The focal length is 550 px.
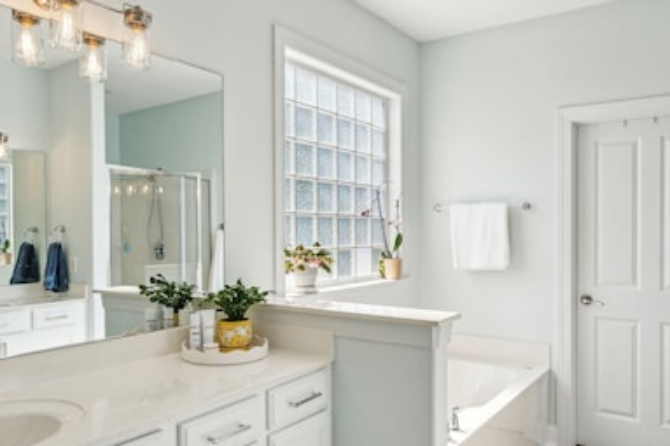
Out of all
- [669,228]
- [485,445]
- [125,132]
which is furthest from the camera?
[669,228]

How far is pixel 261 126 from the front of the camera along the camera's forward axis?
8.31 ft

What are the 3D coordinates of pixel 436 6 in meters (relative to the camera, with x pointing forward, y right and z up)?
(3.27, 0.59, 1.25)

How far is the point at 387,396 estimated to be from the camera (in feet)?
6.16

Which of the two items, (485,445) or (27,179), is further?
(485,445)

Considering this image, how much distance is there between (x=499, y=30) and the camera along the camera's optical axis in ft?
11.8

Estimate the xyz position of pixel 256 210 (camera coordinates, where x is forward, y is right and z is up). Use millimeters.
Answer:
(2496, -358, 53)

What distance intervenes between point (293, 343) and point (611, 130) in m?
2.39

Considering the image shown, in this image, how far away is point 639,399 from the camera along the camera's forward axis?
321cm

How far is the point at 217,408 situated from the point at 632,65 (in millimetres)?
2982

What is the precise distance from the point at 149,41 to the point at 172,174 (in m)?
0.49

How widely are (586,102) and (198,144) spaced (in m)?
2.34

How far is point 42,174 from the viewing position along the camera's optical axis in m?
1.71

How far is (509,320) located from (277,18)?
2312 mm

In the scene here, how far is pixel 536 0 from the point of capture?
323 cm

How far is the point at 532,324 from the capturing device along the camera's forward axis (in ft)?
11.4

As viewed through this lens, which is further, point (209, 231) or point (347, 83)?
point (347, 83)

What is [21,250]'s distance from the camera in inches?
65.8

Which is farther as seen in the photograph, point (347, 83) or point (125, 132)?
point (347, 83)

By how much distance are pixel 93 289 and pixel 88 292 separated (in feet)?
0.07

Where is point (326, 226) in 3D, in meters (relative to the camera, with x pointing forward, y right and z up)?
(3.28, -0.05, -0.02)

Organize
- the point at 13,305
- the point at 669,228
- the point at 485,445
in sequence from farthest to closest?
the point at 669,228 > the point at 485,445 > the point at 13,305

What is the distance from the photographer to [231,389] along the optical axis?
5.30 feet
